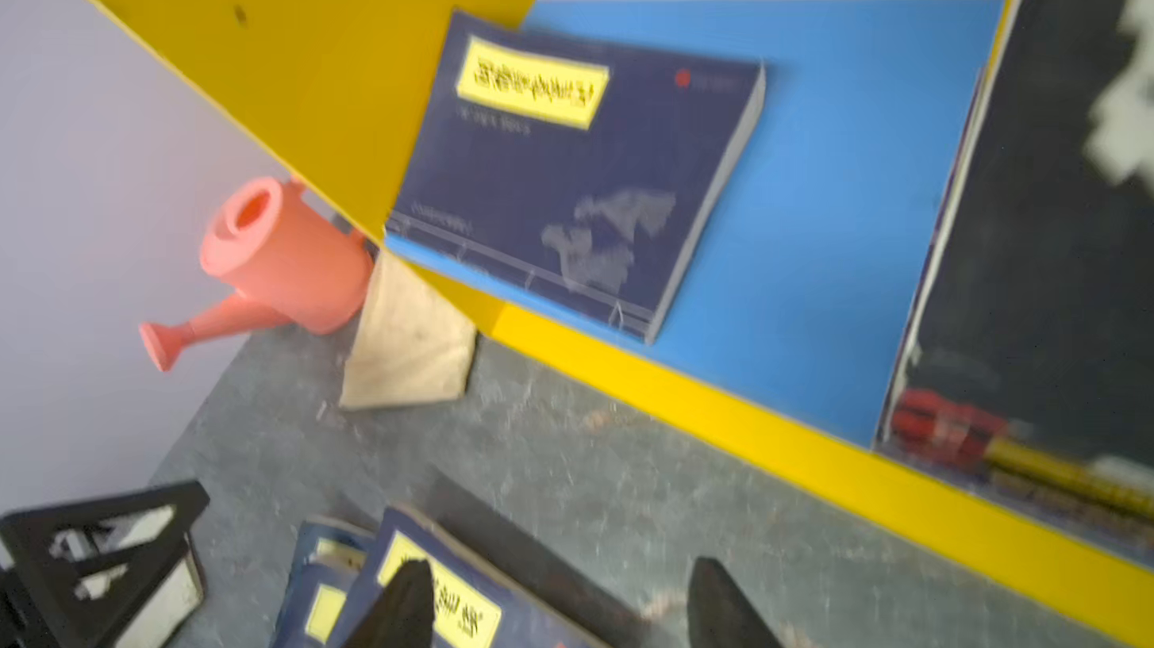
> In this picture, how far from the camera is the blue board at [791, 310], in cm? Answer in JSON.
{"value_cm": 21.3}
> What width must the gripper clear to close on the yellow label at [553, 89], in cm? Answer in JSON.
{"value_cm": 3.2}
